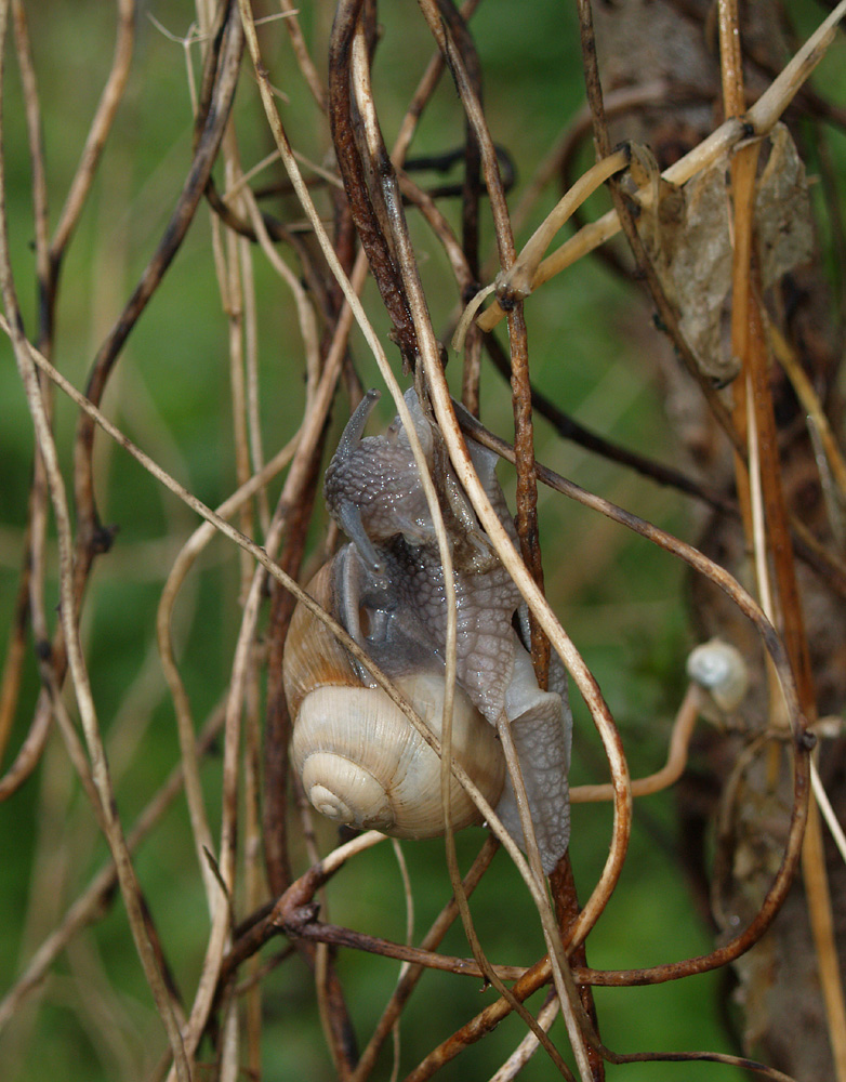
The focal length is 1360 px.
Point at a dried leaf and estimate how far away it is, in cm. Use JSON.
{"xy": [708, 243], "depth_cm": 19.0}
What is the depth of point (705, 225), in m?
0.188
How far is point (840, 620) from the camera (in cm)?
25.6
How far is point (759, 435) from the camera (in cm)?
19.5
